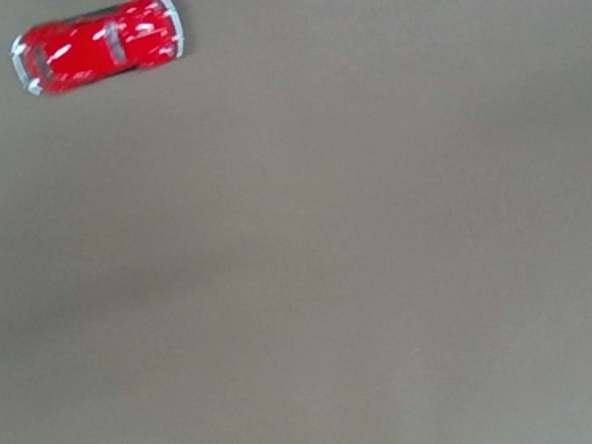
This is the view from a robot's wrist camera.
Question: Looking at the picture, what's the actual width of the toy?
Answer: 4.3cm

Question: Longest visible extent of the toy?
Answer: 12.6cm

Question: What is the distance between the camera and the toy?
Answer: 41.5cm

